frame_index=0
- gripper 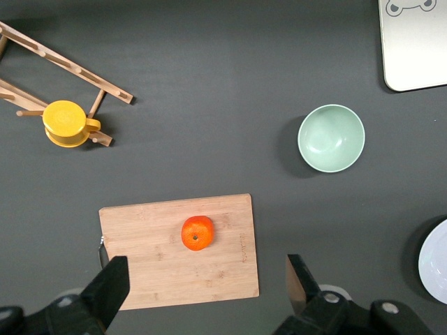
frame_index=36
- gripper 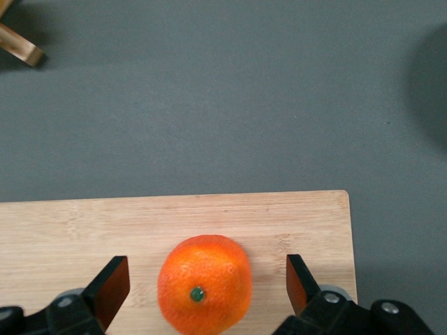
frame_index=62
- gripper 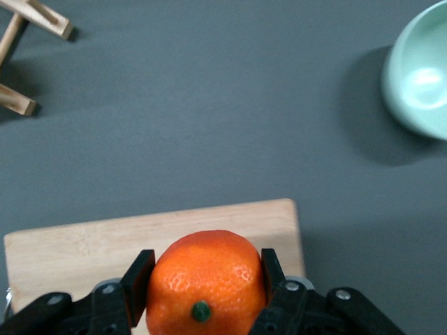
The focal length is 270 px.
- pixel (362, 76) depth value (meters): 0.31
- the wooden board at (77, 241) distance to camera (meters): 0.30
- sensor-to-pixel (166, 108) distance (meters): 0.32
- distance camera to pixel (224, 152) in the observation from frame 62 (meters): 0.31
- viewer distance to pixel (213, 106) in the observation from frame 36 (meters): 0.26
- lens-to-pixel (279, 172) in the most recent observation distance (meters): 0.31
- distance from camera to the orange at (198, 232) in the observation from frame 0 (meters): 0.54
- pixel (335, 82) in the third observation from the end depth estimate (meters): 0.58
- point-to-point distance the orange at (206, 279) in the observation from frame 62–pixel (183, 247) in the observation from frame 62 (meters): 0.02
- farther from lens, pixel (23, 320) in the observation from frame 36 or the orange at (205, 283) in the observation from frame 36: orange at (205, 283) in the observation from frame 36
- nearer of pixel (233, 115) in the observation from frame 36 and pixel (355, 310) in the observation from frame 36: pixel (355, 310) in the observation from frame 36
